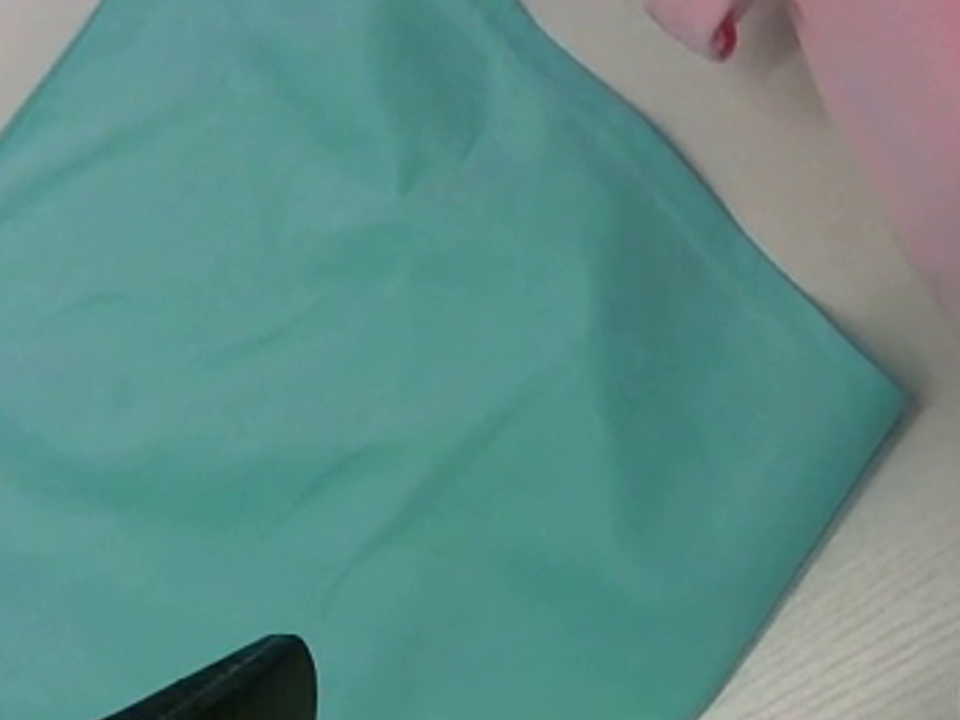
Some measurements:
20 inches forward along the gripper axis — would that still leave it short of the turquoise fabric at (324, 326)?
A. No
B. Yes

A. No

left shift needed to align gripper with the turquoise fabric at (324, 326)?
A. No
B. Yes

B. Yes

